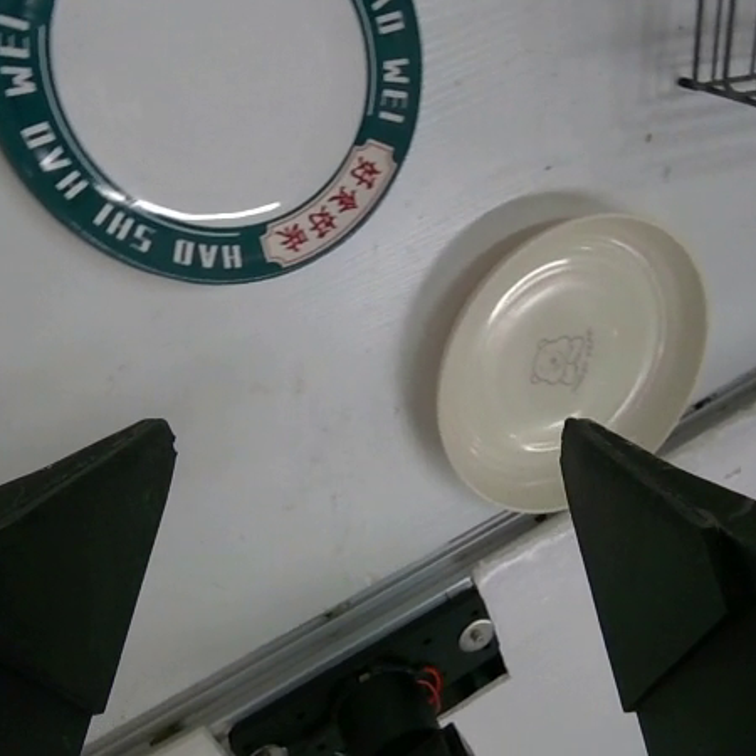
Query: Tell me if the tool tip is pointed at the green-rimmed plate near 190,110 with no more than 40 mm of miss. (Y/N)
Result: N.
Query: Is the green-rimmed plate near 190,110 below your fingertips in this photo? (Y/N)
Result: N.
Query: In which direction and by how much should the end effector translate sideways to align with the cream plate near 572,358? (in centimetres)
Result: right: 13
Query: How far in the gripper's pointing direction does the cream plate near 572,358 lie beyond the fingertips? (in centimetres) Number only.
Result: 19
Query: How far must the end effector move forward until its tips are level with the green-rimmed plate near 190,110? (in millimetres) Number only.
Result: 185
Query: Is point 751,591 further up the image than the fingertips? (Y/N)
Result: N.
